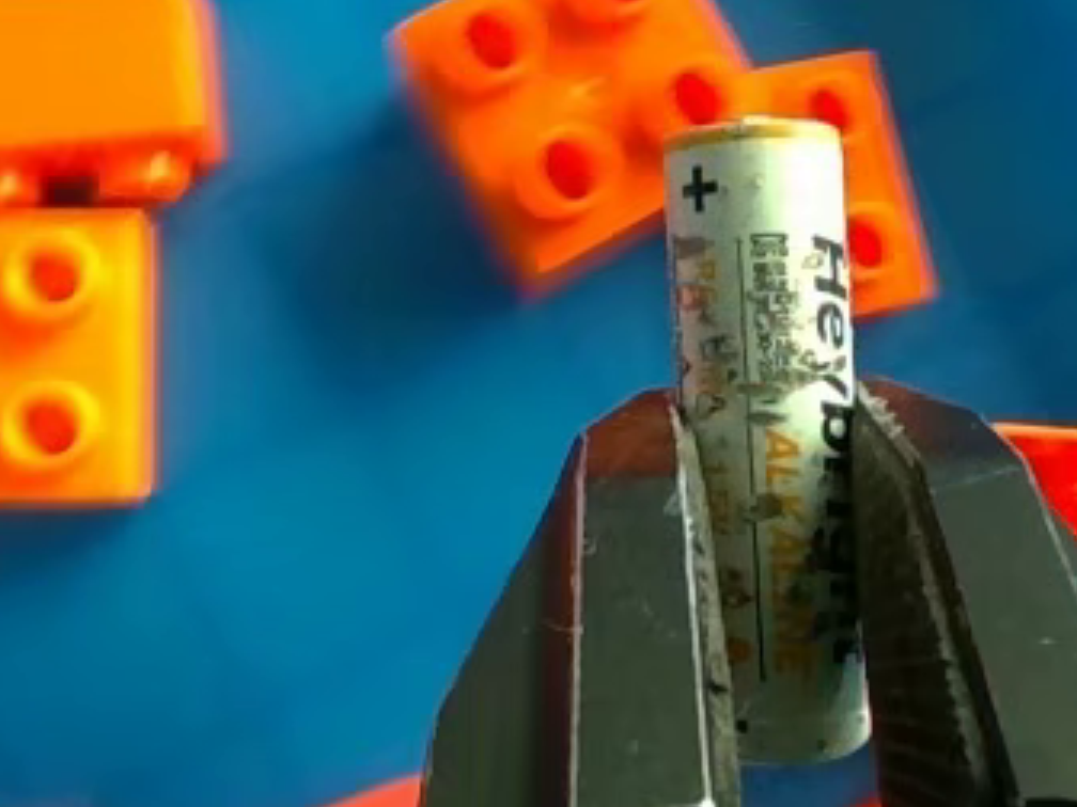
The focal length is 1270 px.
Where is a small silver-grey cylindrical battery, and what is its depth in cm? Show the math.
Location: (767, 427)
Endpoints: (750, 120), (791, 759)
Apparent span = √((791 − 750)² + (759 − 120)²) = 640 px
Actual span ≈ 4.8 cm
Depth = focal length × actual span / apparent span = 1270 × 4.8 / 640 = 9.5 cm
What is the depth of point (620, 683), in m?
0.065
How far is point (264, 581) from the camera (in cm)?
13.5
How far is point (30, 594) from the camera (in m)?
0.131
